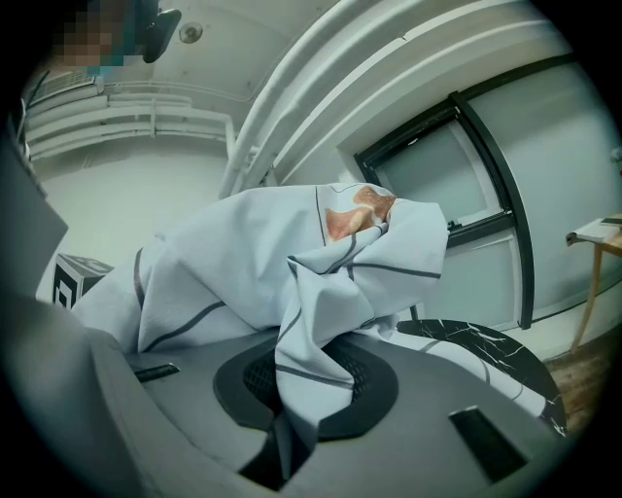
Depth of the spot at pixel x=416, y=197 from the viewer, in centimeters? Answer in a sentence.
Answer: The spot at pixel x=416, y=197 is at a depth of 90.3 cm.
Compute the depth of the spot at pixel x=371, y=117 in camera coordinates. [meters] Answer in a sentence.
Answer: Seen from the camera, the spot at pixel x=371, y=117 lies at a depth of 0.684 m.
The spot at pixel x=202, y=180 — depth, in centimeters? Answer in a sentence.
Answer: From where the picture was taken, the spot at pixel x=202, y=180 is about 125.6 cm away.
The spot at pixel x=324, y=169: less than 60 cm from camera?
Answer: Nope
